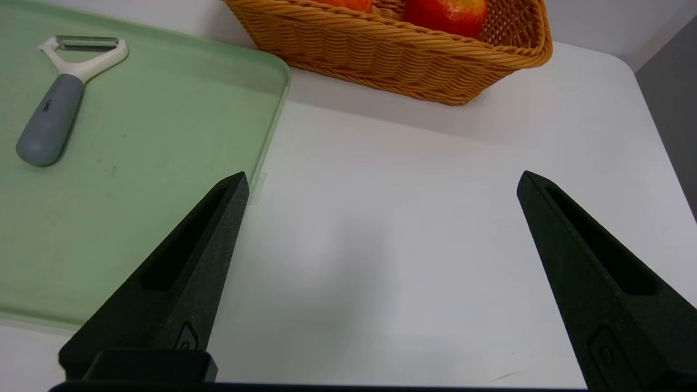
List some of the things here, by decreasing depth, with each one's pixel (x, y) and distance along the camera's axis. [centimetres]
1. brown wicker basket: [377, 49], 29.8 cm
2. green tray: [154, 132], 28.8 cm
3. gray vegetable peeler: [42, 141], 24.8 cm

